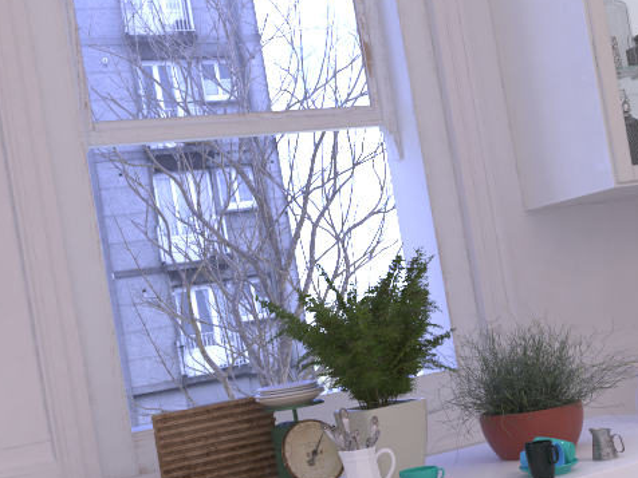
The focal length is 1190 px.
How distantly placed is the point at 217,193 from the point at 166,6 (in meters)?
3.58

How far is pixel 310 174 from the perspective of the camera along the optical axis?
4.99m

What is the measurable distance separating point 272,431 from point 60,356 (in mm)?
555

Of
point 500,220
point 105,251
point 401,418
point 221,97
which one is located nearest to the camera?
point 401,418

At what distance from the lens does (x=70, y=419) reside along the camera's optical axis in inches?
111

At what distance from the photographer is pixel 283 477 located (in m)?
2.69

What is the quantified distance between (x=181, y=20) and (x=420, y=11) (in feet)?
2.41

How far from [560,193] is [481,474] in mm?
1194

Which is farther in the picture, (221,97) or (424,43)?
(424,43)

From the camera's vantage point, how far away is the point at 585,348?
12.0ft

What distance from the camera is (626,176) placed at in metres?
3.30

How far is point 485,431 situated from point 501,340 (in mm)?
836

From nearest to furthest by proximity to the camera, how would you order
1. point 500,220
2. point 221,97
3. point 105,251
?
point 221,97 < point 500,220 < point 105,251

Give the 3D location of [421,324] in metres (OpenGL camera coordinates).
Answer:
(0.23, -0.19, -2.63)

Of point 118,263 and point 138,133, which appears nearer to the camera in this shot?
point 138,133

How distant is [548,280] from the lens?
363 centimetres

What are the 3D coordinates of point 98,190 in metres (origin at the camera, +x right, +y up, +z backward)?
(-1.20, 0.26, -6.50)

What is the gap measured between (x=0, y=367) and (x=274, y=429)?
2.18ft

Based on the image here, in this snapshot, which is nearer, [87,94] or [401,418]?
[401,418]

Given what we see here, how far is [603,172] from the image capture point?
3.32 m

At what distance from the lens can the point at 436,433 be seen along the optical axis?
3.34 m

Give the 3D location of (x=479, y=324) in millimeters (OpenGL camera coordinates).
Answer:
(475, -255, -3521)

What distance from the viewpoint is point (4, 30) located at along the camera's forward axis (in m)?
2.90
